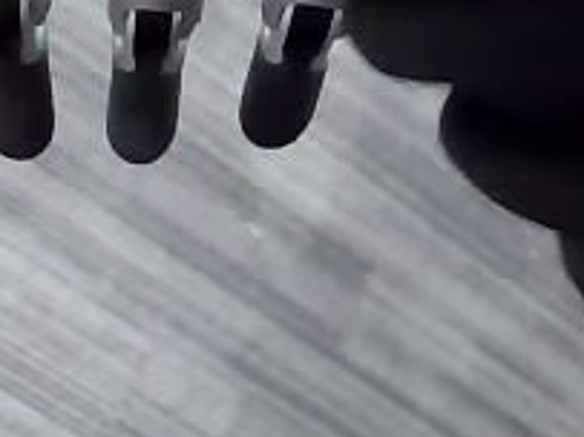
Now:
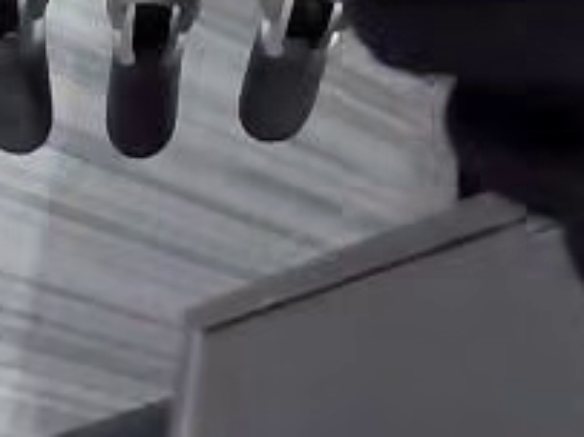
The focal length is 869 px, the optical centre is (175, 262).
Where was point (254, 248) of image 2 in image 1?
out of view
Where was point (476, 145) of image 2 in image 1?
on the gripper
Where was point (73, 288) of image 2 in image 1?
out of view
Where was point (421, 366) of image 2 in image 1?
out of view
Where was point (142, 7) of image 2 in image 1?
on the gripper
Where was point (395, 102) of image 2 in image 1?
out of view
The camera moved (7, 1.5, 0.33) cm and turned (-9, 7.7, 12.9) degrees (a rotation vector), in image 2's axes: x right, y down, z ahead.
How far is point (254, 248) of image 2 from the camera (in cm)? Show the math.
Same point in image 1: out of view, so can't triangulate
Depth by eye: about 78.4 cm
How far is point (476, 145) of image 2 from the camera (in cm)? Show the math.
Same point in image 1: it moves with the camera, so can't triangulate
Depth by eye: about 6.0 cm
